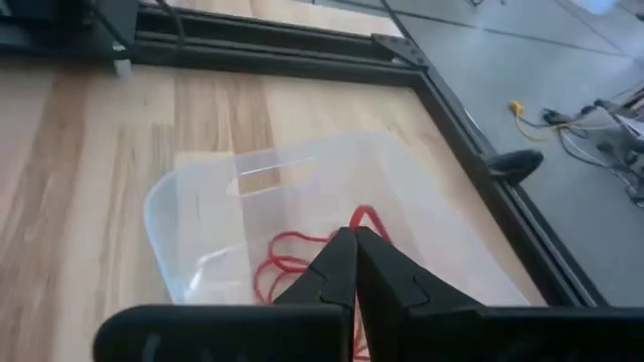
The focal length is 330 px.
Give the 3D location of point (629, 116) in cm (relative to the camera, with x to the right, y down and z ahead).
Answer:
(232.7, -50.8, 247.0)

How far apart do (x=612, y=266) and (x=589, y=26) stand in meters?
3.646

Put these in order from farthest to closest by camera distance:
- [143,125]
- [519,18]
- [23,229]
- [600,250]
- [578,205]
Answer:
1. [519,18]
2. [578,205]
3. [600,250]
4. [143,125]
5. [23,229]

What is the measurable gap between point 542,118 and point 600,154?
1.483 ft

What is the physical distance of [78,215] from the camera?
196 millimetres

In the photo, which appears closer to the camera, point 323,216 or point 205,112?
point 323,216

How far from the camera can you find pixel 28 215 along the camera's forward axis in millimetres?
188

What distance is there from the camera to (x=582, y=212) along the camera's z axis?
1840 millimetres

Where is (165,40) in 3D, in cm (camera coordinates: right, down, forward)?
(-14.5, -13.0, 29.8)

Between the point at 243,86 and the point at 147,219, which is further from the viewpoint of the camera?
the point at 243,86

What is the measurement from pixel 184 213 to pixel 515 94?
285.1 cm

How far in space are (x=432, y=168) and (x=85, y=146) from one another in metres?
0.288

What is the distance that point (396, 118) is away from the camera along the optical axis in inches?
13.95

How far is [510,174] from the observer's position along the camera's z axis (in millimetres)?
318

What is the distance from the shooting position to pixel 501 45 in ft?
9.951

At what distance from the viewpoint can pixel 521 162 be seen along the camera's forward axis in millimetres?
315

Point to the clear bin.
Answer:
[301,196]

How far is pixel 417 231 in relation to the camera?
26.5cm
